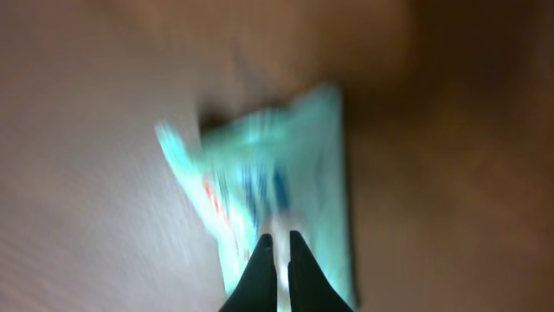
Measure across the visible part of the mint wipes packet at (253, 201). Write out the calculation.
Actual size ≈ 8.5 cm
Edge pixels: (192, 206), (345, 195)
Size in the image = √((345 - 192)² + (206 - 195)²) = 153 px
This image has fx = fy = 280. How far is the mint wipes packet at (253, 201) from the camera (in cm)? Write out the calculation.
Depth = focal length · actual size / size in the image = 280 · 8.5 / 153 = 15.6 cm
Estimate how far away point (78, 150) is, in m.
0.15
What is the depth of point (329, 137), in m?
0.15
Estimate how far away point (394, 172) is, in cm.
15.0
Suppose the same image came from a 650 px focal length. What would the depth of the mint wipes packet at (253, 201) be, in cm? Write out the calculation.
Depth = focal length · actual size / size in the image = 650 · 8.5 / 153 = 36.1 cm
